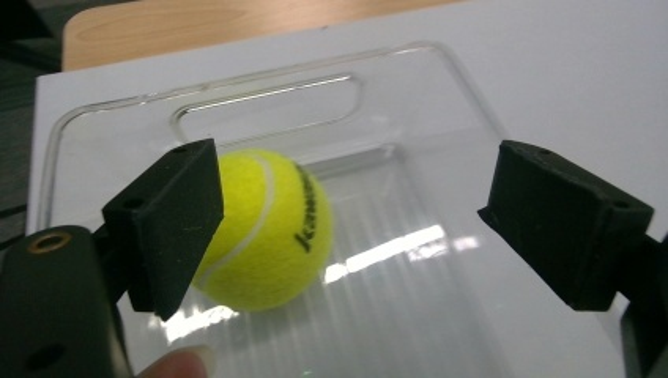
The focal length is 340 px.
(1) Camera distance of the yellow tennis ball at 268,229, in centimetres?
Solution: It's about 13.2 centimetres away.
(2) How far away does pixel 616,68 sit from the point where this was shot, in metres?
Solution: Pixel 616,68 sits about 0.253 metres away.
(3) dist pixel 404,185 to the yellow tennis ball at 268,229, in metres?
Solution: It comes to 0.099 metres.
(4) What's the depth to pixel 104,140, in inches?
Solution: 5.9 inches from the camera.
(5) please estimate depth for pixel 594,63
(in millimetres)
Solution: 254 millimetres.
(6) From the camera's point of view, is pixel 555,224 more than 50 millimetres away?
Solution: Yes
